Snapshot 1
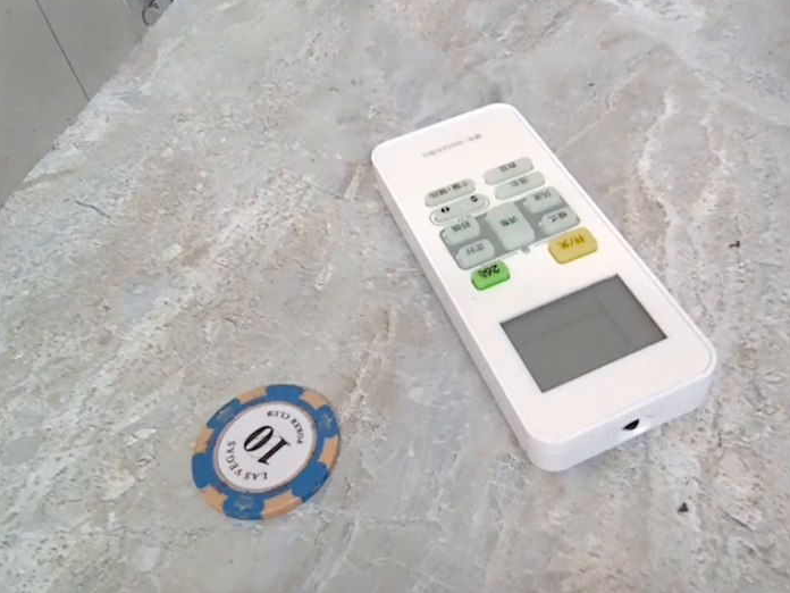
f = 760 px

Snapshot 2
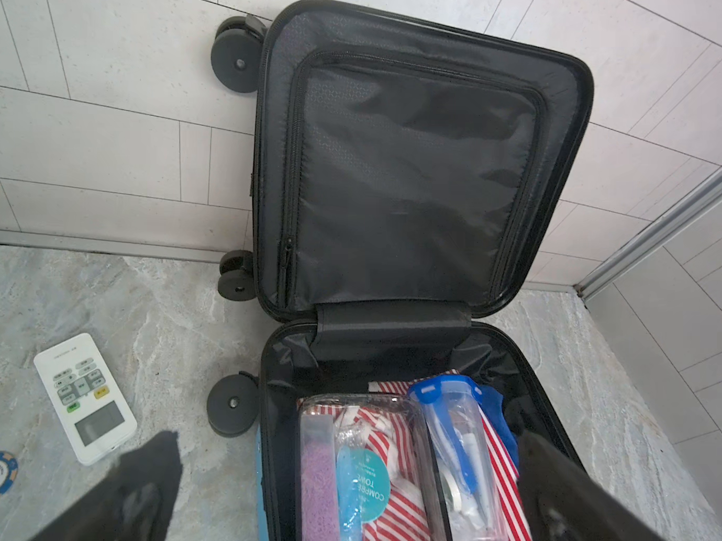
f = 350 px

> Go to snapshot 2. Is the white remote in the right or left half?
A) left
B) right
A)
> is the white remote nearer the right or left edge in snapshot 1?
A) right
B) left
A)
